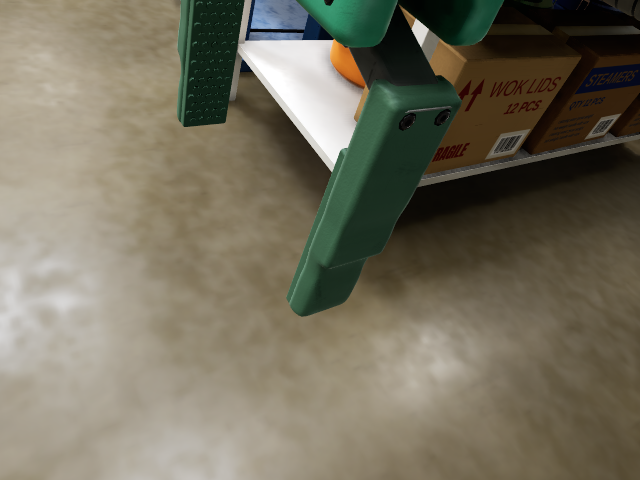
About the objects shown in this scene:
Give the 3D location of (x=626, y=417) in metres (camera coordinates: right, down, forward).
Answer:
(0.671, 0.389, 1.085)

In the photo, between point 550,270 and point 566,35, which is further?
point 550,270

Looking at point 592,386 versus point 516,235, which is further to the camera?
point 516,235

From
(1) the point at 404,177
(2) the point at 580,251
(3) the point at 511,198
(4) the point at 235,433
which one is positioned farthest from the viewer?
(3) the point at 511,198

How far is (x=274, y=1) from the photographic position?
1977 millimetres

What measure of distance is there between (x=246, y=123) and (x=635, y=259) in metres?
1.244

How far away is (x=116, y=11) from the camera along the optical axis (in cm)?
169.1

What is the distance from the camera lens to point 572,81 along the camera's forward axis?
1.244 metres

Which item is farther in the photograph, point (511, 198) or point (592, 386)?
point (511, 198)

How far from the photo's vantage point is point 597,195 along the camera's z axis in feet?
5.622

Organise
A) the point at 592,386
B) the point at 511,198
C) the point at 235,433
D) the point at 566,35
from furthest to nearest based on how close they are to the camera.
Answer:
the point at 511,198 → the point at 566,35 → the point at 592,386 → the point at 235,433

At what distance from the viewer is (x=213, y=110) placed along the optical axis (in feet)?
0.776

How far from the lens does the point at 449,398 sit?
0.998m

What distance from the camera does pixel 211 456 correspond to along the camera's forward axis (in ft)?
2.635

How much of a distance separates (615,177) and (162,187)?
1.616 meters

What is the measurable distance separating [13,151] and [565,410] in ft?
4.432

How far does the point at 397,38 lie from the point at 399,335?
0.994 m

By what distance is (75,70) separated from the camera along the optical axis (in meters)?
1.405

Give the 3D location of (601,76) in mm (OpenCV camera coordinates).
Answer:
(714, -415, 1258)

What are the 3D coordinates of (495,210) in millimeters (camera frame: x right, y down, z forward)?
(527, -89, 1488)

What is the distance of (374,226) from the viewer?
0.150 meters

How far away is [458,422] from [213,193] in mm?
752

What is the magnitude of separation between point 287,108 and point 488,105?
0.475 metres
